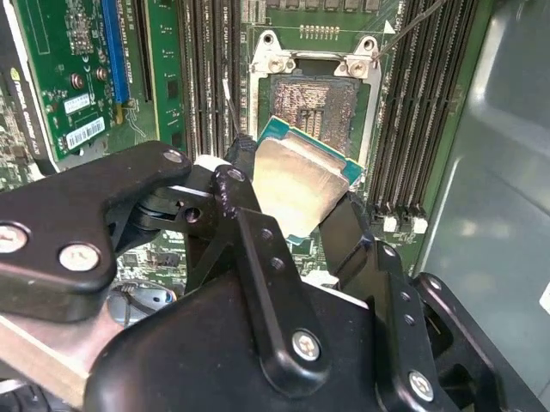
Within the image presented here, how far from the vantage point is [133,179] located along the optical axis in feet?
0.281

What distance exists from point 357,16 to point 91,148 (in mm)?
160

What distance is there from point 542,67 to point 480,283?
4.29 inches

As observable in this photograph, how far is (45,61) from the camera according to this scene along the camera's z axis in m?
0.138

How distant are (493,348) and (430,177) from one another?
144 mm

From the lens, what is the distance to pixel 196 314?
64mm

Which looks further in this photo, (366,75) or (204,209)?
(366,75)

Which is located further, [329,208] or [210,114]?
[210,114]

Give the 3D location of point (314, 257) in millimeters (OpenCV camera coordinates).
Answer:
(31, 40, 259)

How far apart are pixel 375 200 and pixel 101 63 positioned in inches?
7.19

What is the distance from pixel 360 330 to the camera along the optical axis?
8.3cm

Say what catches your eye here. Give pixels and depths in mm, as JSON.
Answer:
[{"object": "cpu", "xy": [301, 184], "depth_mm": 142}]

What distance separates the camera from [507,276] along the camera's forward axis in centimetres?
16.1

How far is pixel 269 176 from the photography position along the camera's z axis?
140 millimetres

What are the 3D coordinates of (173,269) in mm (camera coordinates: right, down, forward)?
(-79, 52, 269)

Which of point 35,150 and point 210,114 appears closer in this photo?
point 35,150

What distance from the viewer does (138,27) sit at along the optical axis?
18.4cm

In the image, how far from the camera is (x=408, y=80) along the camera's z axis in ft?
0.642
